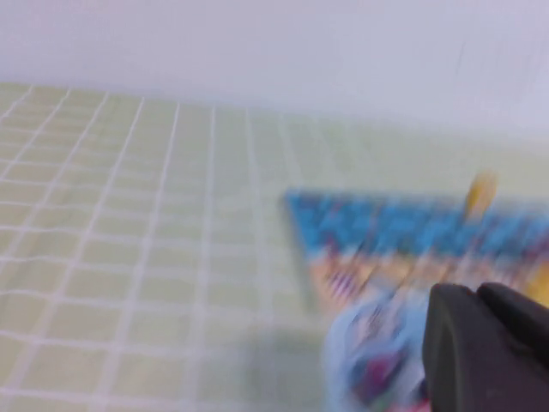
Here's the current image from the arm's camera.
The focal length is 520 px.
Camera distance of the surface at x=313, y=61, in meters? 0.706
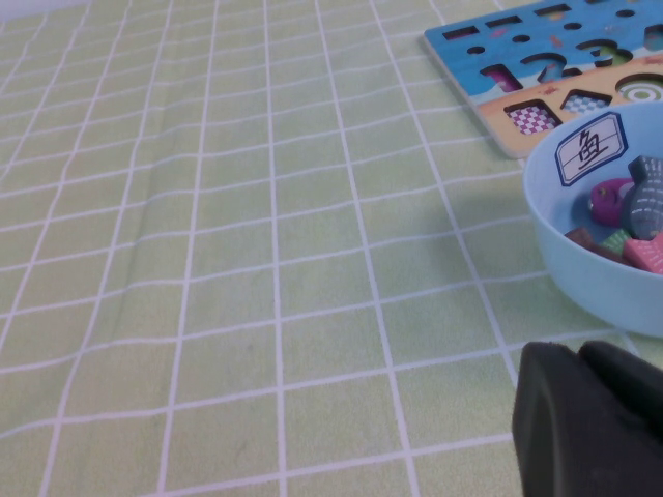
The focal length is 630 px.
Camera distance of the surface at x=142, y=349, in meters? 0.305
